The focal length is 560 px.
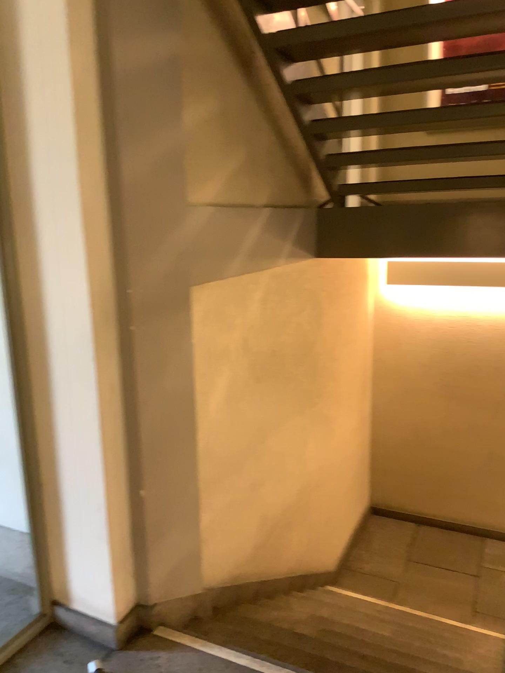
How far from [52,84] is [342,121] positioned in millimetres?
1760

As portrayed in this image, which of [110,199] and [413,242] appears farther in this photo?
[413,242]

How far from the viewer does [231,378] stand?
3.29m

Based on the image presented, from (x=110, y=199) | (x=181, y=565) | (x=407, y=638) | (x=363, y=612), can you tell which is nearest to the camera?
(x=110, y=199)

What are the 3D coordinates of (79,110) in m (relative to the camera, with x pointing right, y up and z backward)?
(-0.61, 0.78, -1.98)

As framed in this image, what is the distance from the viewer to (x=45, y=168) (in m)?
2.07

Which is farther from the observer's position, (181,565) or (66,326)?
(181,565)

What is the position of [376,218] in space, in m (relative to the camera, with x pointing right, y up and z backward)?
(0.87, 0.77, -3.91)

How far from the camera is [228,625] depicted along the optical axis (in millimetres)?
2787

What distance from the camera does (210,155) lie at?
9.39 ft

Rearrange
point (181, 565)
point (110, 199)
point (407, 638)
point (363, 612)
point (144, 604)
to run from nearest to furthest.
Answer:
point (110, 199) < point (144, 604) < point (181, 565) < point (407, 638) < point (363, 612)

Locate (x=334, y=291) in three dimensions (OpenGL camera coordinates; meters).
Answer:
(0.69, 0.31, -4.64)

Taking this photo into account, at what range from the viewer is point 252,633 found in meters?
2.76

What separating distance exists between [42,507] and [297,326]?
220 cm

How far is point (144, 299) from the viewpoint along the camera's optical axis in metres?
2.33

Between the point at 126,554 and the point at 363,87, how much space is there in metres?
2.55

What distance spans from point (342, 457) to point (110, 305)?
10.8 feet

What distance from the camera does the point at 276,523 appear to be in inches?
155

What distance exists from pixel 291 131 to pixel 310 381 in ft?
5.93

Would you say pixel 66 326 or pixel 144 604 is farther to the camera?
pixel 144 604

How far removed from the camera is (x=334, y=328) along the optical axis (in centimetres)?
462

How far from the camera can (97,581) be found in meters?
2.38

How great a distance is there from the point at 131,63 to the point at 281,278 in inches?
77.1
